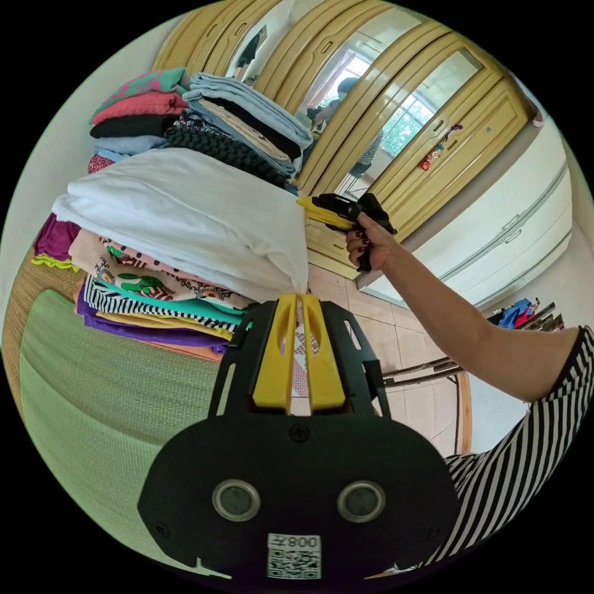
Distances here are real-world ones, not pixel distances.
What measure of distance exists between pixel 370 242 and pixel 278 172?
38.1cm

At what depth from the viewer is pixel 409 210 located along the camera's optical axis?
75.5 centimetres

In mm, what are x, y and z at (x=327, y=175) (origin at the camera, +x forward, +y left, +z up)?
(748, -141, 652)

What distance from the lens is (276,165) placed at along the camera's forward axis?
42.9cm

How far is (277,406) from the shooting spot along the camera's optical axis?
0.200ft

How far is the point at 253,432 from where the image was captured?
0.151 feet

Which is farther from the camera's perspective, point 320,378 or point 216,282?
point 216,282

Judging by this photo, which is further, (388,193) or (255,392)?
(388,193)

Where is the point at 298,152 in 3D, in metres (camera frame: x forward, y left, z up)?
(0.402, 0.005, 0.445)

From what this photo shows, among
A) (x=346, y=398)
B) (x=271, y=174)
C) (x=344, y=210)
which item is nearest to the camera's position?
(x=346, y=398)

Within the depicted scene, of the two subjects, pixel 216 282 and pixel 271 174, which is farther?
pixel 271 174

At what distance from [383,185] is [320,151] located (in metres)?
0.357

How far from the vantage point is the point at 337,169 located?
2.353 ft

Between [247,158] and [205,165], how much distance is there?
18.8 cm

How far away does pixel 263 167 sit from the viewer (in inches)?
16.41

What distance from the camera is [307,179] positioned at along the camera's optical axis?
0.779 meters

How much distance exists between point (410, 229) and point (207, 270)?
1.047 meters

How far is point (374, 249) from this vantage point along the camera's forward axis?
289 mm

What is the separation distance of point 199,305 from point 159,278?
0.248ft

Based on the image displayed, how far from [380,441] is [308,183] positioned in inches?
39.72

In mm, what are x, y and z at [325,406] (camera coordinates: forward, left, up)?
(61, -10, -41)

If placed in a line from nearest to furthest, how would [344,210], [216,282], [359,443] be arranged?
[359,443], [216,282], [344,210]

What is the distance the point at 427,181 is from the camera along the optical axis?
0.622m
